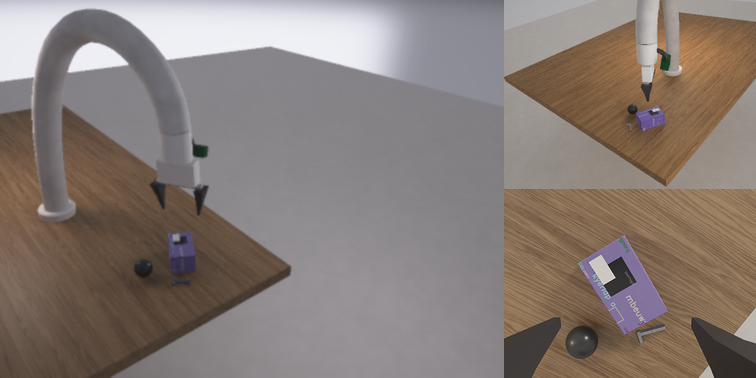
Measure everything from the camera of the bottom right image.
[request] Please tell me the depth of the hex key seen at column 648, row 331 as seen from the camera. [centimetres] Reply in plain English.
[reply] In camera coordinates, the hex key seen at column 648, row 331 has a depth of 25.5 cm.
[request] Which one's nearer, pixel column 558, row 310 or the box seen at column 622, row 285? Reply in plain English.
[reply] In this photo, of pixel column 558, row 310 and the box seen at column 622, row 285, the one closer to the camera is the box seen at column 622, row 285.
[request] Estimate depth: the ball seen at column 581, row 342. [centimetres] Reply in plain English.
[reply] The distance from the camera to the ball seen at column 581, row 342 comes out to 22.4 cm.
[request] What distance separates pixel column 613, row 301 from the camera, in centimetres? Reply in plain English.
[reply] The camera sees pixel column 613, row 301 at a depth of 20.3 cm.
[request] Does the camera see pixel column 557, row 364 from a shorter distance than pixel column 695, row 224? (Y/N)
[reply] N
